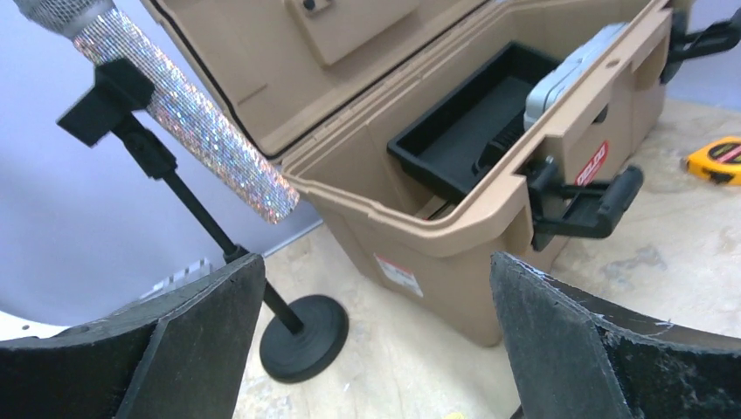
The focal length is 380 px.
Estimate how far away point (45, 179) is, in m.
0.51
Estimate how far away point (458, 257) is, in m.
0.26
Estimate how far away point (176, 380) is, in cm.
8.4
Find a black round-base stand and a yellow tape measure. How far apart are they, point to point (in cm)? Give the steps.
Black round-base stand: at (297, 353), depth ≈ 40.7 cm
Yellow tape measure: at (711, 163), depth ≈ 38.6 cm
Gap in the image plane ≈ 47.6 cm
Depth gap = 40.7 − 38.6 = 2.1 cm
Total distance = √(gap in the image plane² + depth gap²) = √(47.6² + 2.1²) = 47.6 cm
